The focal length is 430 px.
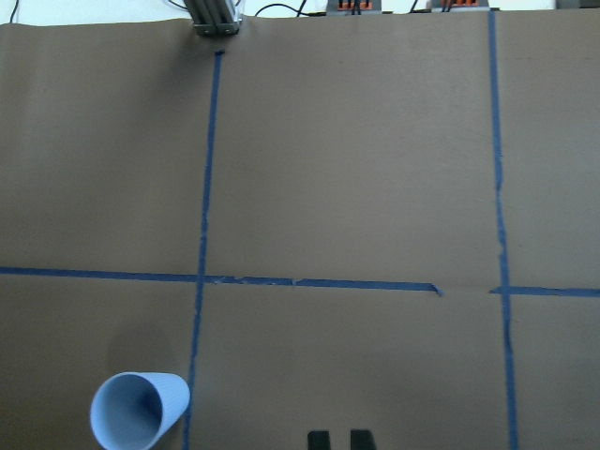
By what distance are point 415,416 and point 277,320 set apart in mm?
204

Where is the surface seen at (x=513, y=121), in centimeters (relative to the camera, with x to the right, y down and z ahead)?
(28.8, -13.9, 58.8)

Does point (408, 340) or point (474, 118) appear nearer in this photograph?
point (408, 340)

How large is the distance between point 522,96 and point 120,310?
2.045ft

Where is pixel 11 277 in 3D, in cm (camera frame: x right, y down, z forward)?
(-41.4, 7.6, 61.8)

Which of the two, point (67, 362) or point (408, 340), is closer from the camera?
point (408, 340)

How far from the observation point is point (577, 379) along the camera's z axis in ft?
1.679

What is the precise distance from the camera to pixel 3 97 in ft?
2.246

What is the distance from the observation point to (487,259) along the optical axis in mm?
552

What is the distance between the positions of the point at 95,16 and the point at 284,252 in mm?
525

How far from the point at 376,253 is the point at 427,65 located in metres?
0.283

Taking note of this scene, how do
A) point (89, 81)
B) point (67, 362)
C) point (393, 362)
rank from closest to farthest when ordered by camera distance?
1. point (393, 362)
2. point (67, 362)
3. point (89, 81)

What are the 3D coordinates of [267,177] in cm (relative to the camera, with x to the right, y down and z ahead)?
(-4.7, -6.5, 60.9)

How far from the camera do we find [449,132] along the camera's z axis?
59.4 centimetres

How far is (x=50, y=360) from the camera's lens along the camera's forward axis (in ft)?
1.920

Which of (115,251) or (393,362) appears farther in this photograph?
(115,251)

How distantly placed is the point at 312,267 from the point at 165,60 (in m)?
0.393

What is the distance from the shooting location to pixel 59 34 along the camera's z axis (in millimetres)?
700

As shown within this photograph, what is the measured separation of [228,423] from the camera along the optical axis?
0.544 metres

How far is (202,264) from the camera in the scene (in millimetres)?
591

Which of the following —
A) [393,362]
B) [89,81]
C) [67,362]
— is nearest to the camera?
[393,362]

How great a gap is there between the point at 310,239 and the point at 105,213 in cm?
29.9

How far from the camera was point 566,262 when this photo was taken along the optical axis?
1.777 ft
